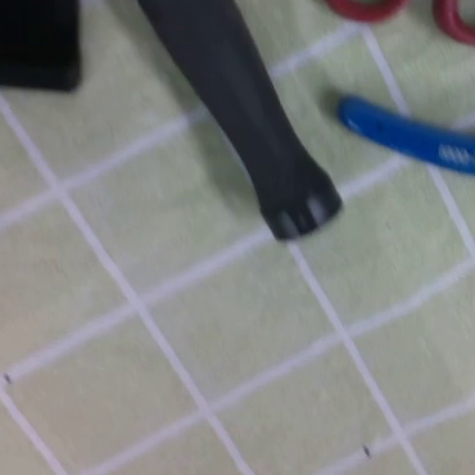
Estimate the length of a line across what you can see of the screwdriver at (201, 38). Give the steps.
True size ≈ 2.1 cm
Edge pixels: (171, 56), (242, 16)
Apparent size = √((242 − 171)² + (56 − 16)²) = 81 px
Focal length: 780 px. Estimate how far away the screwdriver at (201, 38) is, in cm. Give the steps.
Depth = focal length × true size / apparent size = 780 × 2.1 / 81 = 20.2 cm
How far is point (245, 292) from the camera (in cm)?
23.5
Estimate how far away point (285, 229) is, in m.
0.212
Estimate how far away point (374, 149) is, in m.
0.228
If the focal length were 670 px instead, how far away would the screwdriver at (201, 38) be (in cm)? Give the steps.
Depth = focal length × true size / apparent size = 670 × 2.1 / 81 = 17.4 cm
